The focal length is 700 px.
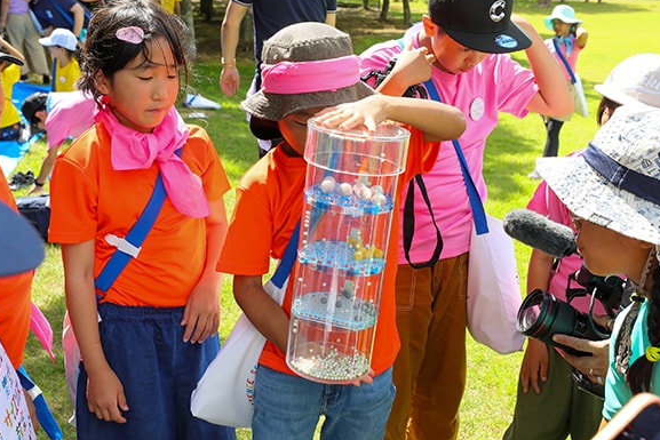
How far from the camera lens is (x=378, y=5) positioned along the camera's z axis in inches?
1363

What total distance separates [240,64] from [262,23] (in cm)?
873

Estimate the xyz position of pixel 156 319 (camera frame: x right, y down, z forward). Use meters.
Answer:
(-0.56, 0.32, 2.27)

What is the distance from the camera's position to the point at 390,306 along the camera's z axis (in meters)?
2.08

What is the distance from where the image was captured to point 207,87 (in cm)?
1117

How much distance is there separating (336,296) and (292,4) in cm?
440

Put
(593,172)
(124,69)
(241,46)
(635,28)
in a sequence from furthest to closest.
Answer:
(635,28), (241,46), (124,69), (593,172)

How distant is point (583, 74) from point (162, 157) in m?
14.6

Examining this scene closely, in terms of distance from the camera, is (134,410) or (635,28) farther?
(635,28)

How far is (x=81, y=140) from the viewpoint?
2173mm

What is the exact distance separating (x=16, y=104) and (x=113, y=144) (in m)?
7.72

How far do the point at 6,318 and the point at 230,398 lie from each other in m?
0.81

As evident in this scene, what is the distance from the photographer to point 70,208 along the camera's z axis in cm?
210

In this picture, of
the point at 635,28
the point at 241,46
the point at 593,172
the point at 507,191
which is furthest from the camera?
the point at 635,28

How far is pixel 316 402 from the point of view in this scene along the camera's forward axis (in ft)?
6.63

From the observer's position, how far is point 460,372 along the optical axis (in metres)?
2.75

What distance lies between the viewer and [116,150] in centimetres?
214

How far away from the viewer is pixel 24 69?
33.5 ft

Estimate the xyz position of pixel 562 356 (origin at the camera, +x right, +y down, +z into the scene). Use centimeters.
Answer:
(76, 44, 227)

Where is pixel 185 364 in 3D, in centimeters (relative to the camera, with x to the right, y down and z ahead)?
(-49, 49, 237)

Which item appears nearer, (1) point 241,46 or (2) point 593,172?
(2) point 593,172

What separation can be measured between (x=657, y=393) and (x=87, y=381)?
167 cm

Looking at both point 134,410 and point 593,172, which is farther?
point 134,410
